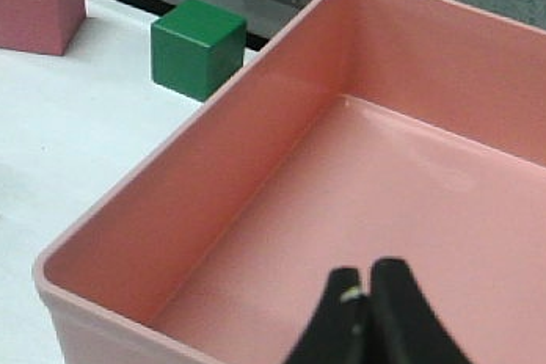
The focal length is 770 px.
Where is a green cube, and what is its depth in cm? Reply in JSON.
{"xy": [198, 43], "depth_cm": 53.0}
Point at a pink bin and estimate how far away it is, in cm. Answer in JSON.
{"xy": [463, 141], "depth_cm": 56.2}
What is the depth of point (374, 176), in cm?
51.6
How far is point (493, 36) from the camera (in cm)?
51.8
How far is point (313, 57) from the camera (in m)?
0.506
